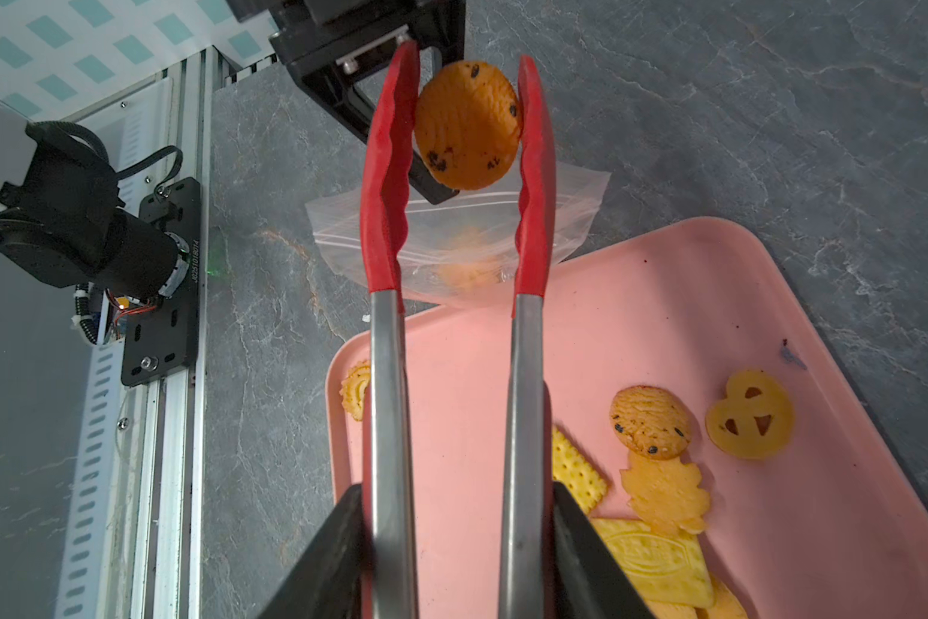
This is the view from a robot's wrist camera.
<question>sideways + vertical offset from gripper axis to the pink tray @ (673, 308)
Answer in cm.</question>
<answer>It's 13.8 centimeters right and 4.1 centimeters down in the gripper's frame.</answer>
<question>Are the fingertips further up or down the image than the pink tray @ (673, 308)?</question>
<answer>In the image, the fingertips appear further down.</answer>
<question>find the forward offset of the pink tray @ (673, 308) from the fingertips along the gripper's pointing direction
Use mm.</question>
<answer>Looks like 168 millimeters.</answer>
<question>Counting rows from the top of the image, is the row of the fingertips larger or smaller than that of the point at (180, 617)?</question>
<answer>The row number is smaller for the fingertips.</answer>
